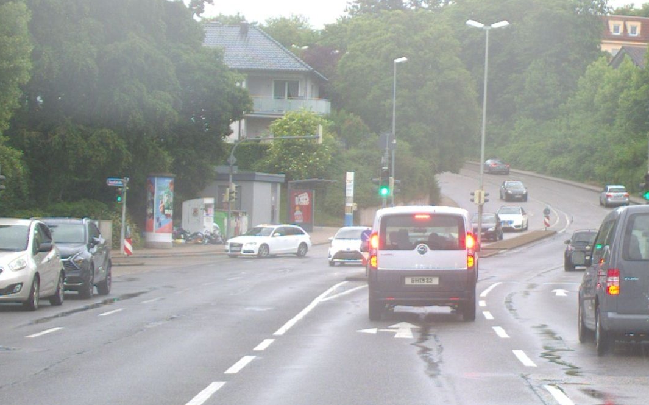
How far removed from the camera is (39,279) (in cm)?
3608

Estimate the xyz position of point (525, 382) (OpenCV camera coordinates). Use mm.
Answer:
(1948, 1739, 20179)

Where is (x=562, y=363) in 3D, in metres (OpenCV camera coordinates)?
(2.65, 1.78, 23.10)

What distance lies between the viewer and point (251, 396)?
1845cm

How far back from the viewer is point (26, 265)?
3605 cm

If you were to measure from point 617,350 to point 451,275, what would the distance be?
8681mm

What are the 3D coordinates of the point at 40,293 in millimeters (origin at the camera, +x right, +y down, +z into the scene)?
(-4874, 1552, 36079)

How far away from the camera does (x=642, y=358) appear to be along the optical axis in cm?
2433

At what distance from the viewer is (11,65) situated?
1911 inches

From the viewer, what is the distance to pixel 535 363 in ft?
75.7

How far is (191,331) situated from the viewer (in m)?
29.3

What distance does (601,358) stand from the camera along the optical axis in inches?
960

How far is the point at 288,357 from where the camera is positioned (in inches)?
938
